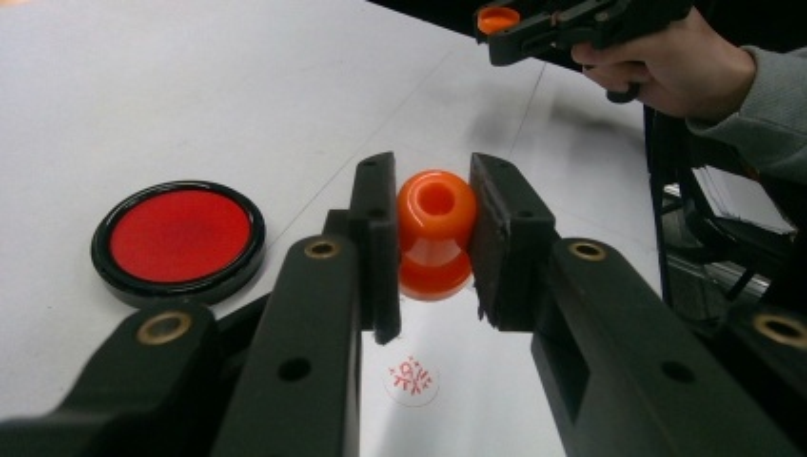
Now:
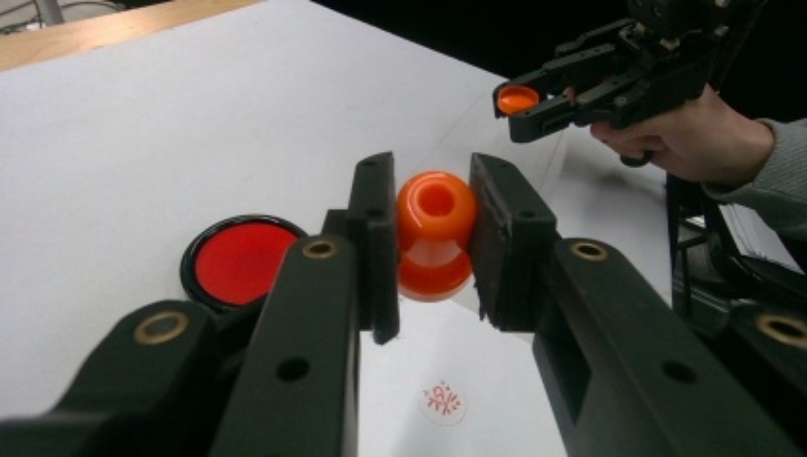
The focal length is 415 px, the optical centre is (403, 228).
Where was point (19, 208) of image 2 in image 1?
out of view
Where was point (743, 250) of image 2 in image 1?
[717, 212]
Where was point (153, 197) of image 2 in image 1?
[65, 167]
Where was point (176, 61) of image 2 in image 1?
[99, 21]
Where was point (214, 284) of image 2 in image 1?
[133, 261]
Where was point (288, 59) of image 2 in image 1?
[233, 20]
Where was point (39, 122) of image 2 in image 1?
out of view
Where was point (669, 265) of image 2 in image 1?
[653, 220]
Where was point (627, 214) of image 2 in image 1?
[606, 170]
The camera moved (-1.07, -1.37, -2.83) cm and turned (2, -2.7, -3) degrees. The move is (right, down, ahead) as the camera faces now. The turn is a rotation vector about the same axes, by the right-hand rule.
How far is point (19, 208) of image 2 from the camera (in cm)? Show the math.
Same point in image 1: out of view, so can't triangulate
Depth by eye: about 22.2 cm
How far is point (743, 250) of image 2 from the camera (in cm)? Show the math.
Same point in image 1: (717, 212)
Lens distortion: small
With the camera's turn undone = (717, 212) rotated by (-2, 2.7, 3) degrees = (749, 244)
Shift in x = 749 - 743 = 6 px, too small to triangulate
Depth by eye: about 76.5 cm
